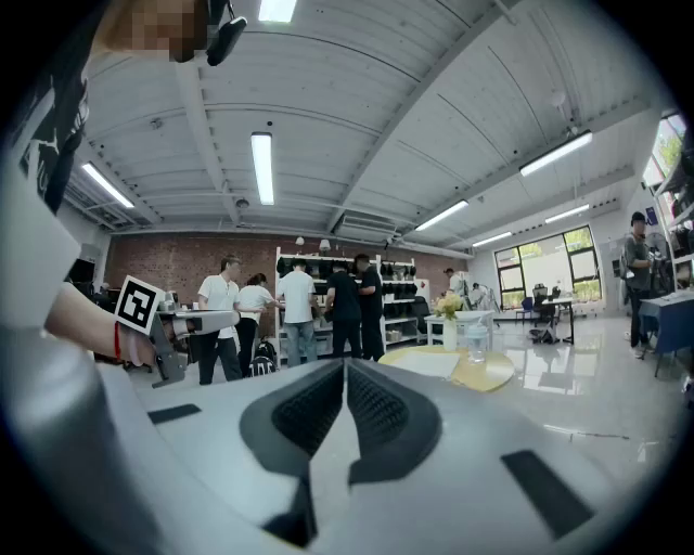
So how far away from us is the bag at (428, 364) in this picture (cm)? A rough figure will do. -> It's roughly 59 cm from the lens.
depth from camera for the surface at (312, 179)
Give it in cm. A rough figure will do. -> It's roughly 228 cm from the lens.
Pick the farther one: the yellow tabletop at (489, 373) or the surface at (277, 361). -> It's the surface at (277, 361).
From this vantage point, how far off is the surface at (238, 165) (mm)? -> I'd estimate 1744 mm.
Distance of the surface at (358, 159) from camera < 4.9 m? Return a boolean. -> true
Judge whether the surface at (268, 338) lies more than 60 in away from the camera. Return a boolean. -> true
